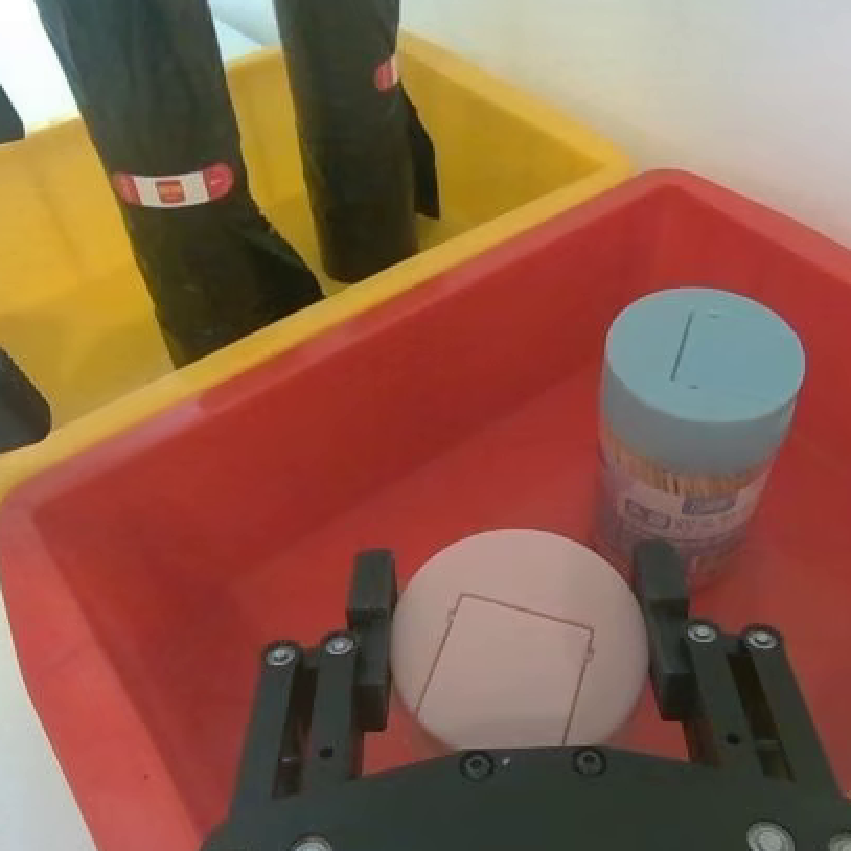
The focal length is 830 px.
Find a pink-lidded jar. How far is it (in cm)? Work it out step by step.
Location: (511, 653)
Opposite edges: (392, 638), (645, 638)
Span in pixels = 645 - 392 = 253 px
Real span: about 4.7 cm
Distance from the camera = focal length * real span / span in pixels = 830 * 4.7 / 253 = 15.4 cm
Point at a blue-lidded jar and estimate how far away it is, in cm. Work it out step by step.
Location: (699, 412)
Opposite edges: (598, 402), (780, 451)
Span in pixels = sqrt((780 - 598)^2 + (451 - 402)^2) = 188 px
Real span: about 4.6 cm
Distance from the camera = focal length * real span / span in pixels = 830 * 4.6 / 188 = 20.3 cm
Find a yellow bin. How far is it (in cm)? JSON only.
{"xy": [1, 266], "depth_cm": 32.1}
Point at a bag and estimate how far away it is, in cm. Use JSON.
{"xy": [155, 109], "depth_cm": 21.4}
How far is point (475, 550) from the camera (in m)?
0.161
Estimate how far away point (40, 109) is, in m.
0.444
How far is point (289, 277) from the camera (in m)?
0.273
